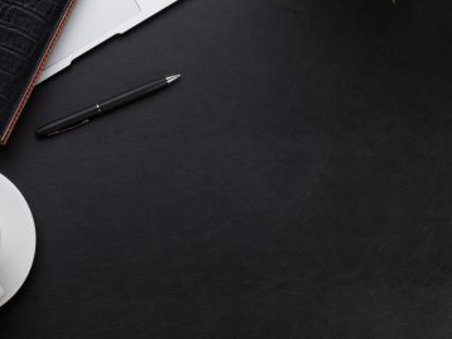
What distance is the black ballpoint pen from the camera at?
a) 338 centimeters b) 116 centimeters c) 577 centimeters d) 198 centimeters
=> b) 116 centimeters
Determine the physical width of the black ballpoint pen. A rough figure will do.
=> 1 centimeter.
Estimate the real-world distance between the stitched notebook edge seen at 53,38 and the black ballpoint pen seen at 102,108.
a) 13 centimeters b) 8 centimeters c) 22 centimeters d) 5 centimeters
=> b) 8 centimeters
Longest side of the black ballpoint pen — how long?
a) 8 centimeters b) 14 centimeters
=> b) 14 centimeters
What's the depth of the stitched notebook edge seen at 53,38 in this frame?
a) 34 centimeters b) 51 centimeters c) 114 centimeters d) 76 centimeters
=> c) 114 centimeters
